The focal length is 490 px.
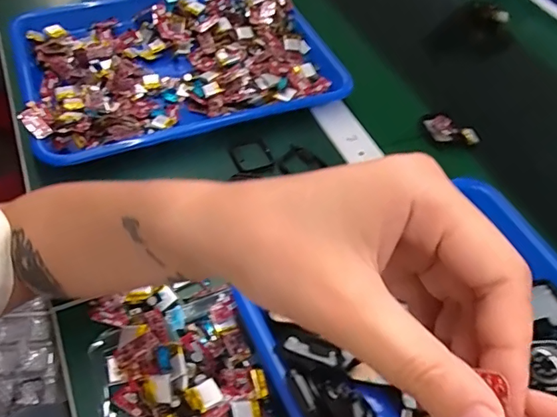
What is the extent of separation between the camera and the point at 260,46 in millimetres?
561

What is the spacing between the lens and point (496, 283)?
14.8 centimetres

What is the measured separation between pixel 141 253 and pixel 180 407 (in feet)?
0.481

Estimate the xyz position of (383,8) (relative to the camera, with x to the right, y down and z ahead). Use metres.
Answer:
(0.314, -0.606, 1.475)

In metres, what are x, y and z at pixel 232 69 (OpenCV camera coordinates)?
(-0.049, -0.150, 0.517)

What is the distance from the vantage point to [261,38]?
56.8 cm

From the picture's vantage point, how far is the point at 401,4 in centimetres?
145.1

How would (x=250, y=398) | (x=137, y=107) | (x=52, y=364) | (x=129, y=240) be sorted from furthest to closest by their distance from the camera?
1. (x=52, y=364)
2. (x=137, y=107)
3. (x=250, y=398)
4. (x=129, y=240)

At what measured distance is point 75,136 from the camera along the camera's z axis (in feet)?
1.468

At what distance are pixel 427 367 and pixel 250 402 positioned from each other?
203 millimetres

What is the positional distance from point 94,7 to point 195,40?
0.142m

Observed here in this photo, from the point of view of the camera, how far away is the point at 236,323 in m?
0.374

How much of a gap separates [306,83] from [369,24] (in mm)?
1134

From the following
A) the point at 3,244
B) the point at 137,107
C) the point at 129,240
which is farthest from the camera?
the point at 137,107

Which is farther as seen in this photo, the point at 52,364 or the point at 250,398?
the point at 52,364

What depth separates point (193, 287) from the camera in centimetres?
38.9

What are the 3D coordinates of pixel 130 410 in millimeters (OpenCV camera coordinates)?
(-98, 133, 323)

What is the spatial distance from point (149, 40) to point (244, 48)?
116mm

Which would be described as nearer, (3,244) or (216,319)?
(3,244)

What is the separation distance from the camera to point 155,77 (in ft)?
1.764

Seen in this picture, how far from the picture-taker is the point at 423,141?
20.97 inches

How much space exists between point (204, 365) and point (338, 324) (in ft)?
0.675

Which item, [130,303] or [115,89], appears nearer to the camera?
[130,303]
